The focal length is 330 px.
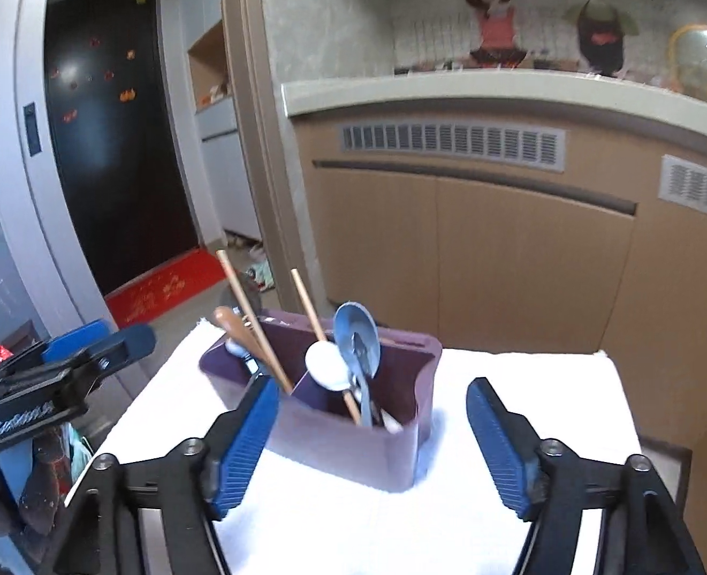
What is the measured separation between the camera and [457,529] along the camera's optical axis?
0.198 metres

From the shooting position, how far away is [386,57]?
3.706 feet

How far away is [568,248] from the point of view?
0.554 m

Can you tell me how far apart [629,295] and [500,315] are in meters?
0.333

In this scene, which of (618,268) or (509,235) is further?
(509,235)

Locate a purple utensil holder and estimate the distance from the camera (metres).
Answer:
[348, 438], 0.206 metres

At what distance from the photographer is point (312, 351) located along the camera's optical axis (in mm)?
258

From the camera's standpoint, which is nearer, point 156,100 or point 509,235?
point 509,235

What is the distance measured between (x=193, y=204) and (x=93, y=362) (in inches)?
90.73

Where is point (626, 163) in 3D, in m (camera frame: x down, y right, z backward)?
(-0.220, 0.467, -0.392)

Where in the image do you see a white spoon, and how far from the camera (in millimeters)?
(326, 364), 254 millimeters

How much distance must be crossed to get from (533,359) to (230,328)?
321 mm

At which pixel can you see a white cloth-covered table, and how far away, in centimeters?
(369, 545), 19.9 centimeters

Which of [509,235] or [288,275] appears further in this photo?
[288,275]

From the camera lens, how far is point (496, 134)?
0.557 metres

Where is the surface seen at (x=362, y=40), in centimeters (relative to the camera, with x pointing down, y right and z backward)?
(-96.0, 2.1, -101.9)

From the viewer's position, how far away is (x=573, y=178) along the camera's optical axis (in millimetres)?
486

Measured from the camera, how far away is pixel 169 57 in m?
1.538

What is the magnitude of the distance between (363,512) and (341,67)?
4.120 feet

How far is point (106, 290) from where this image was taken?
187.3cm
